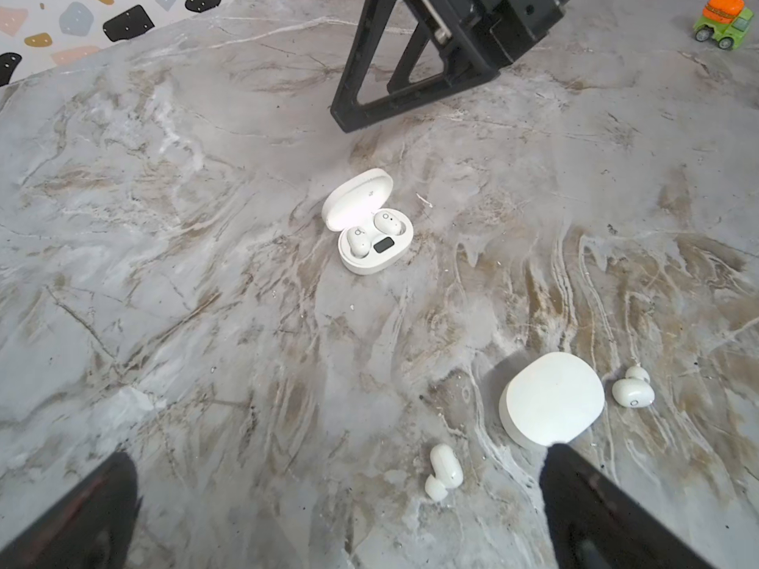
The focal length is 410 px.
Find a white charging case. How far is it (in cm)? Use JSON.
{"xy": [351, 208], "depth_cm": 30.4}
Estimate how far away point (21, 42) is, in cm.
47.1
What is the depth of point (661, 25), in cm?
46.2
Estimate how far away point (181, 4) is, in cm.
53.8
